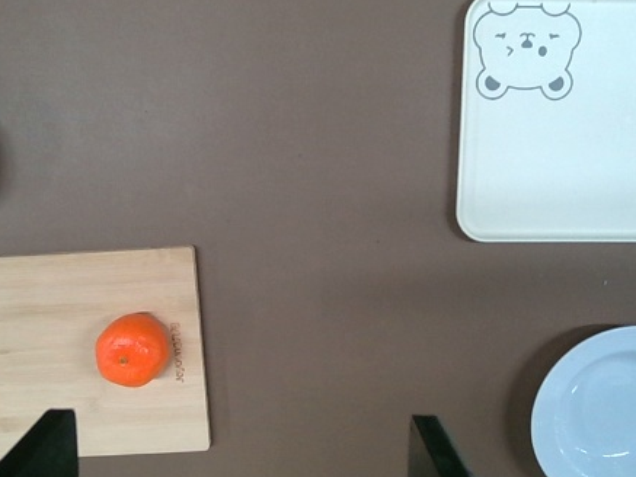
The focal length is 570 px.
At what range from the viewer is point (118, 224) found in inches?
24.03

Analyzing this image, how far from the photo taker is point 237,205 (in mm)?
617

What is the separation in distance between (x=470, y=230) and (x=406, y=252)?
0.074 meters

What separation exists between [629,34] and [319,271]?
0.418m

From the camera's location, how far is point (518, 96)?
2.037 ft

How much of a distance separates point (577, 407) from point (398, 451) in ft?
0.696

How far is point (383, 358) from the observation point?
65.7 cm

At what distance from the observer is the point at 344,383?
65.7cm

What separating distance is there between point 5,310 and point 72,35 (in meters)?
0.310

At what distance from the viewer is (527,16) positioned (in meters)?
0.609

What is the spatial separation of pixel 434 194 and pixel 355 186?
0.087 metres

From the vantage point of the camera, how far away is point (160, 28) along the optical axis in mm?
583

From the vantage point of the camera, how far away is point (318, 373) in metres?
0.653

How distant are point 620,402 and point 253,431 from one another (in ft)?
1.406

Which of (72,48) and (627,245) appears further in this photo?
(627,245)

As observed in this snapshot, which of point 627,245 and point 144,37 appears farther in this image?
point 627,245

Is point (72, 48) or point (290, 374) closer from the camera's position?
point (72, 48)

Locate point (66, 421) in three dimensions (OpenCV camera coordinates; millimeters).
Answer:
(-65, 47, 142)

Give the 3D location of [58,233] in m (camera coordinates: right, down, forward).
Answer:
(-0.288, -0.006, 0.607)

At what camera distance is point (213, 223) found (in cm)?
61.8

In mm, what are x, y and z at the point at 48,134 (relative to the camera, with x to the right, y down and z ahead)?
(-292, -113, 590)
